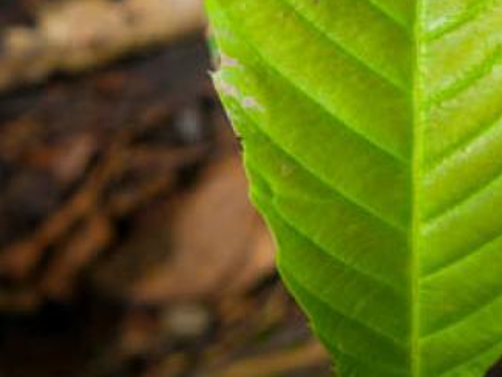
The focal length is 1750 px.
Give me the depth of the fallen leaf at pixel <195, 244>. [meters]
about 0.444 m
How wide is the fallen leaf at pixel <195, 244>, for grasping purposes in meters?
about 0.026 m
